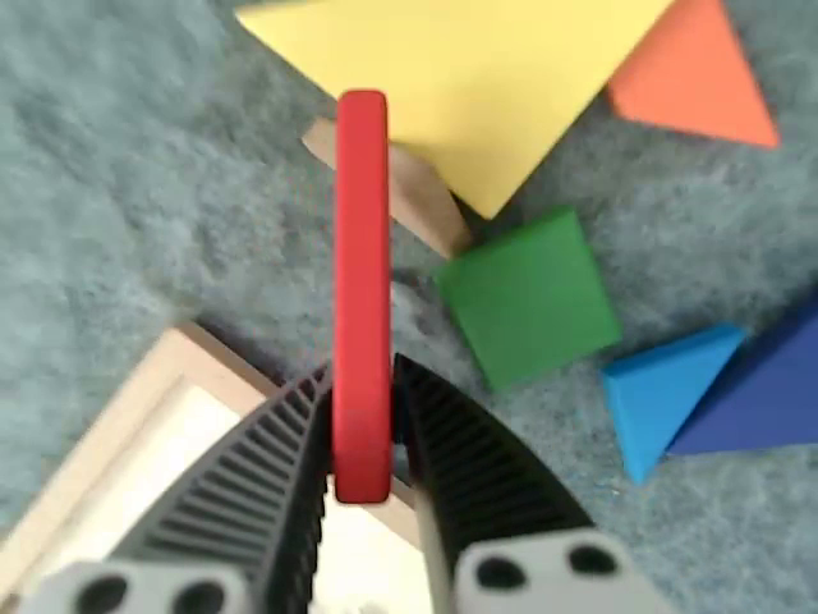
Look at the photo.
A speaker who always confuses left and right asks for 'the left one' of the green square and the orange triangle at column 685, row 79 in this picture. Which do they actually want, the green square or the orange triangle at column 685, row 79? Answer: the orange triangle
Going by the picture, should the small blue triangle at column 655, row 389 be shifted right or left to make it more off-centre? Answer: right
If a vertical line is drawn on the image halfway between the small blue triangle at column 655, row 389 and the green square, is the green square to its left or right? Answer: left
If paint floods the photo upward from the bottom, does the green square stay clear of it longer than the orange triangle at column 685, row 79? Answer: no
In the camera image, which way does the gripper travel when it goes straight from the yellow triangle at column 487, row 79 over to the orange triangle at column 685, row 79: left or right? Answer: right
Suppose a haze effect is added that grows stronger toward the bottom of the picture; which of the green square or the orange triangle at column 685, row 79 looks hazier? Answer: the green square
